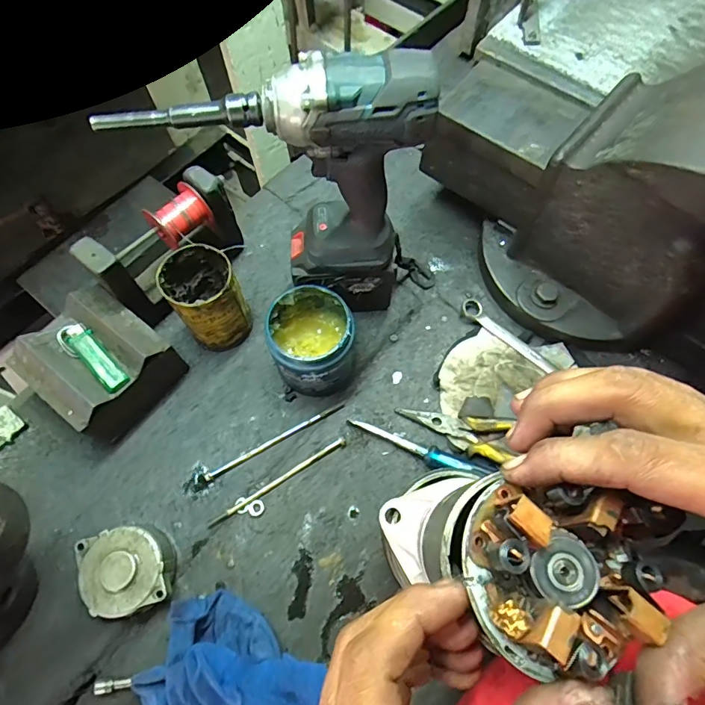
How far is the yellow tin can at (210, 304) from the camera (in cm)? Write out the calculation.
Edge pixels: (175, 250), (242, 342)
Actual span across the view ≈ 12.9 cm
Span in pixels = √((242 − 175)² + (342 − 250)²) = 114 px
Focal length ≈ 460 px
Depth = focal length × actual span / span in pixels = 460 × 12.9 / 114 = 52.1 cm
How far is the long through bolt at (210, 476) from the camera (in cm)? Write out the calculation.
Edge pixels: (186, 491), (337, 404)
Actual span across the view ≈ 19.3 cm
Span in pixels = √((337 − 186)² + (491 − 404)²) = 174 px
Depth = focal length × actual span / span in pixels = 460 × 19.3 / 174 = 51.0 cm
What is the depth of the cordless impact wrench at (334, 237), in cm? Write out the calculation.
Edge pixels: (88, 120), (435, 120)
Actual span across the view ≈ 34.4 cm
Span in pixels = 435 − 88 = 347 px
Depth = focal length × actual span / span in pixels = 460 × 34.4 / 347 = 45.6 cm
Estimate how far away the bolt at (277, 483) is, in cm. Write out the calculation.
Edge pixels: (208, 528), (345, 439)
Actual span across the view ≈ 17.5 cm
Span in pixels = √((345 − 208)² + (528 − 439)²) = 163 px
Depth = focal length × actual span / span in pixels = 460 × 17.5 / 163 = 49.4 cm
